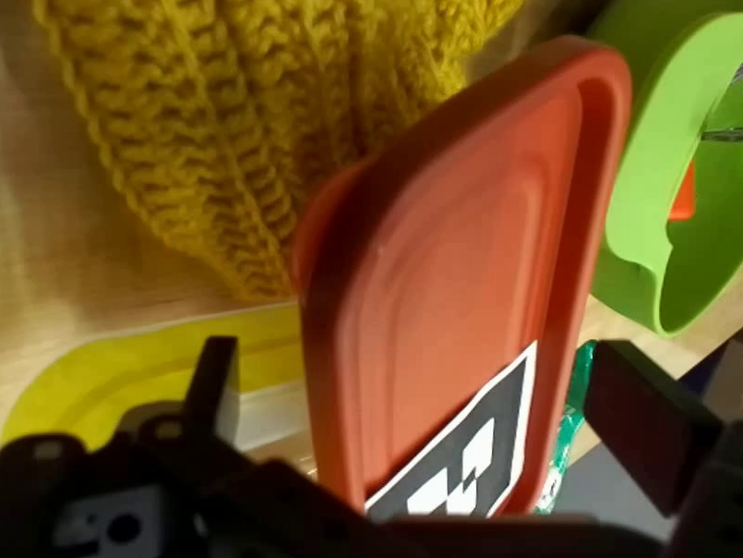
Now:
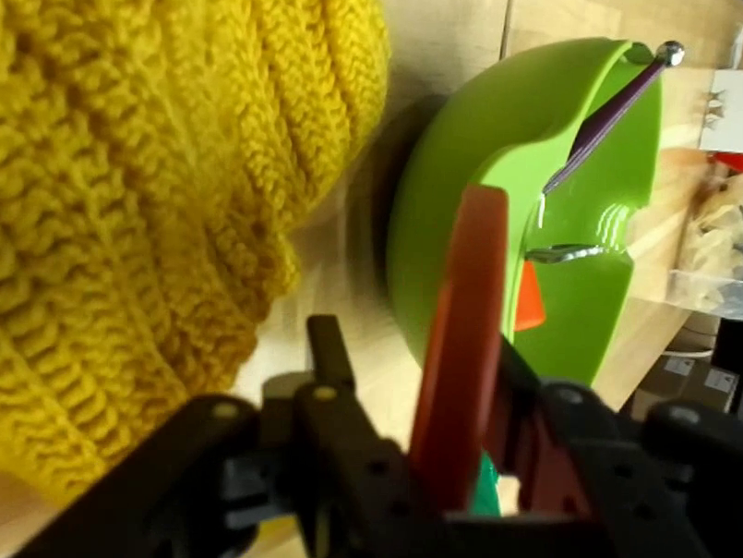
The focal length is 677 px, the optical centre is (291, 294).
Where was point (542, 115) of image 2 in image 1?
out of view
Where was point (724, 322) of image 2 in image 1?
out of view
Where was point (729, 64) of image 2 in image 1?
out of view
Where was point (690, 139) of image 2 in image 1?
out of view
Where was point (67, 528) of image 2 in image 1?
on the gripper
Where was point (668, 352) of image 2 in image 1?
out of view
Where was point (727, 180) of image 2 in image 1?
out of view
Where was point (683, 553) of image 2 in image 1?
on the gripper
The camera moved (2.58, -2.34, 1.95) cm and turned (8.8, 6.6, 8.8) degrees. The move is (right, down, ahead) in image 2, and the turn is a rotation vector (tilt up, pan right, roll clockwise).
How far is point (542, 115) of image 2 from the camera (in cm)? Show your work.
In image 1: out of view, so can't triangulate
Depth ≈ 24.6 cm
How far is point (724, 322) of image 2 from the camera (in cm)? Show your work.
In image 1: out of view, so can't triangulate
Depth ≈ 203.4 cm
